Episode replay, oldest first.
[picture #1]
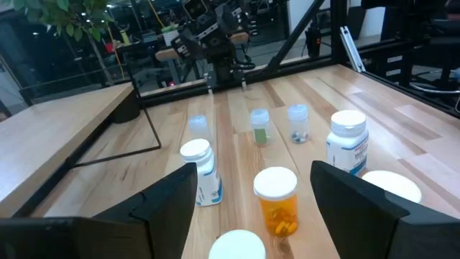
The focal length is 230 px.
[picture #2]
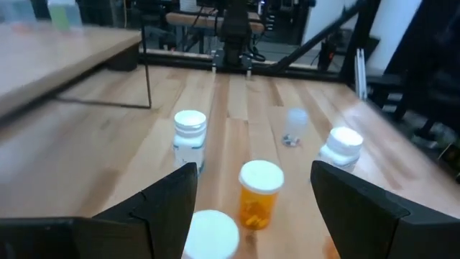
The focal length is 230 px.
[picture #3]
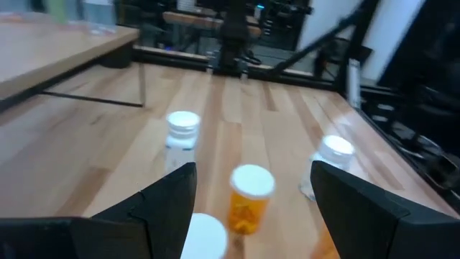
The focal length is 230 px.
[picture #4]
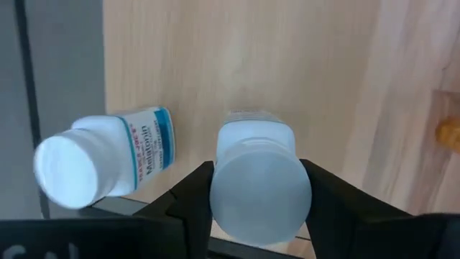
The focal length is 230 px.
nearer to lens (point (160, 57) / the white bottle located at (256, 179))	the white bottle located at (256, 179)
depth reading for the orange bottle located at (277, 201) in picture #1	8.9 inches
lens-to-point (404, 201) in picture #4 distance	11.7 inches
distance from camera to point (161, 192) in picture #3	2.9 inches
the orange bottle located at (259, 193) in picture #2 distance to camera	8.7 inches
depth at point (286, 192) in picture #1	8.7 inches
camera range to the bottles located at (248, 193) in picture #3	8.6 inches
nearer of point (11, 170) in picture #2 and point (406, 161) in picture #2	point (11, 170) in picture #2
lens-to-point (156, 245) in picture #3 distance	2.6 inches
